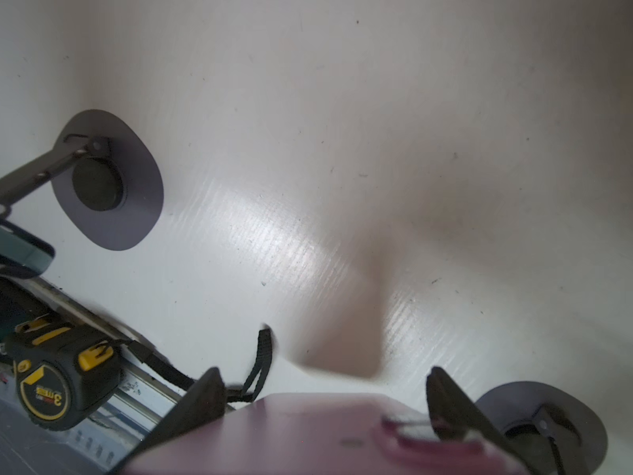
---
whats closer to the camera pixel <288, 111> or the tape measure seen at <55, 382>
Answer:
Pixel <288, 111>
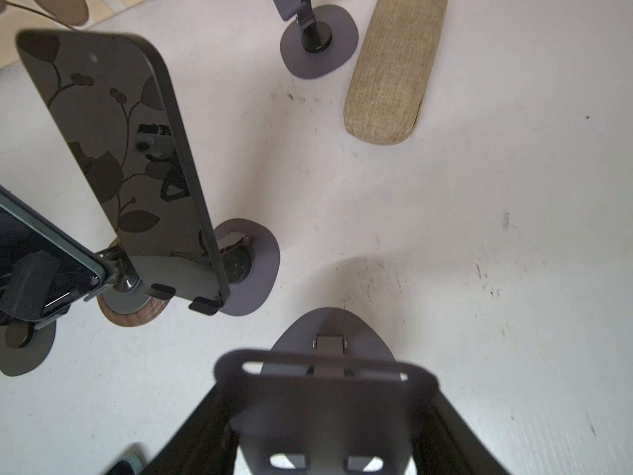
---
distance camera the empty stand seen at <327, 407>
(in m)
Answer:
0.075 m
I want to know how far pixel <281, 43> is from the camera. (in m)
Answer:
0.295 m
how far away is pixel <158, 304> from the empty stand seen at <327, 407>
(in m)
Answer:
0.244 m
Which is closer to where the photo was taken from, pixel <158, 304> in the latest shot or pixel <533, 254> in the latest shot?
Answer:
Pixel <533, 254> in the latest shot
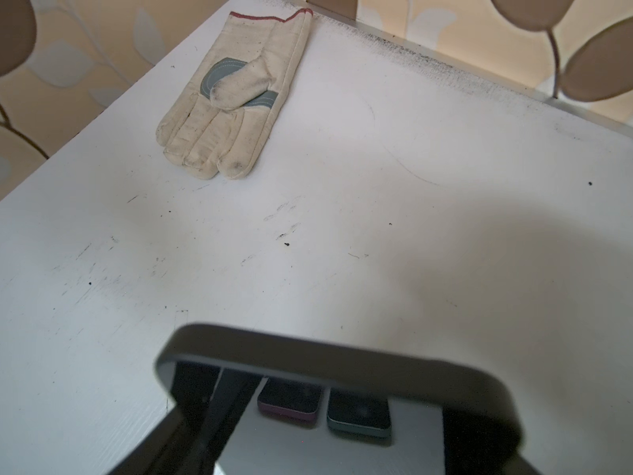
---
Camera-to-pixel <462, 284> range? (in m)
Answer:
0.226 m
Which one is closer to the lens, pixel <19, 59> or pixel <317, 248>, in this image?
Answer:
Pixel <317, 248>
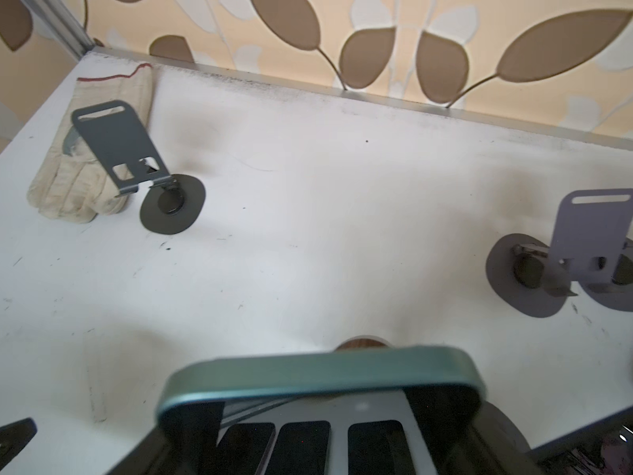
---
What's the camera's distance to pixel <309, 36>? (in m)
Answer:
0.368 m
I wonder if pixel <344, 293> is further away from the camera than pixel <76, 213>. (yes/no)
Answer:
No
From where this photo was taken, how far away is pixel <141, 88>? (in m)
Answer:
0.409 m
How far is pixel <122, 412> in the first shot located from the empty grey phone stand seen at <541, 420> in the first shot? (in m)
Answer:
0.302 m
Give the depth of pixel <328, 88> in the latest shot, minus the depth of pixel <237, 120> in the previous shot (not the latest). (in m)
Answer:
0.121 m
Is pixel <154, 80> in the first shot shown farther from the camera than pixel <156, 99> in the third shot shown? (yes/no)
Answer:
No
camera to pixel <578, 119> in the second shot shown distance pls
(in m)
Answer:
0.213 m
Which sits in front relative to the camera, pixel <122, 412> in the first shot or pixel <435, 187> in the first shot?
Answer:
Pixel <435, 187> in the first shot
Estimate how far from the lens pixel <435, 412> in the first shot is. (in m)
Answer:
0.091 m
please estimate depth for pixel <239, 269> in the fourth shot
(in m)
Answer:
0.313 m
